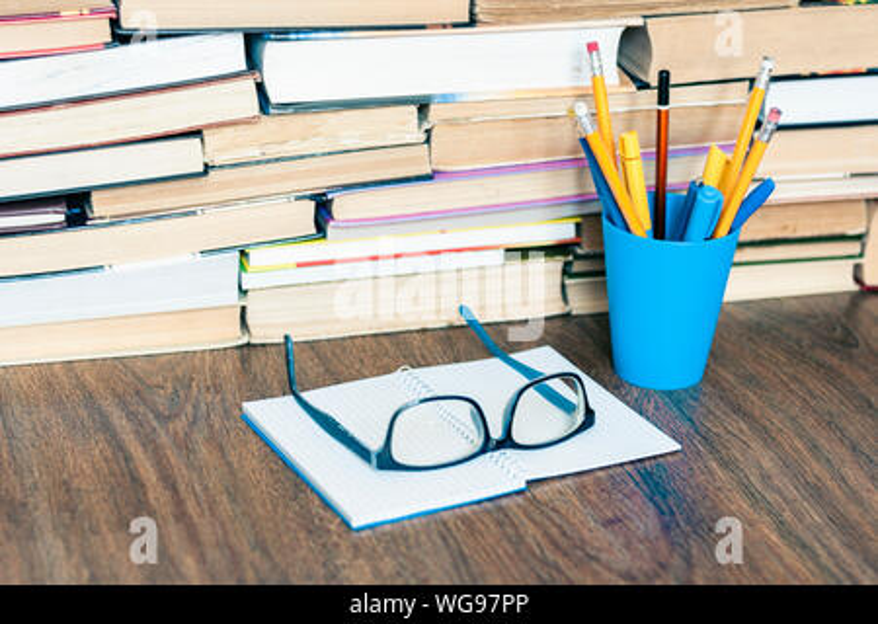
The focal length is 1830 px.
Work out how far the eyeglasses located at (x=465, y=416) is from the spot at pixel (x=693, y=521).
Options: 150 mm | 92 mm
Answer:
150 mm
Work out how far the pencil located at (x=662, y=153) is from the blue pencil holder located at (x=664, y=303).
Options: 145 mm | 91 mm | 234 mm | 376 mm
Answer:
91 mm
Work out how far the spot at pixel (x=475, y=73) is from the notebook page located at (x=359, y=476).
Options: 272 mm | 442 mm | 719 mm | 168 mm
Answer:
272 mm
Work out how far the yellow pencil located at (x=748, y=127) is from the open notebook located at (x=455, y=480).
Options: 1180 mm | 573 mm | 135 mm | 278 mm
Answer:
278 mm
